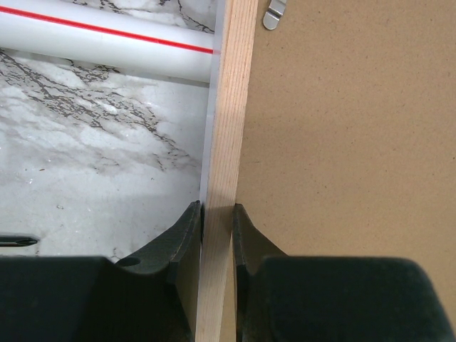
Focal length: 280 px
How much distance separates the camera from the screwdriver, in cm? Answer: about 15.0 centimeters
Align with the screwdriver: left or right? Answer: left
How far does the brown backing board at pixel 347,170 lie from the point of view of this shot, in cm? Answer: about 16.4 centimeters
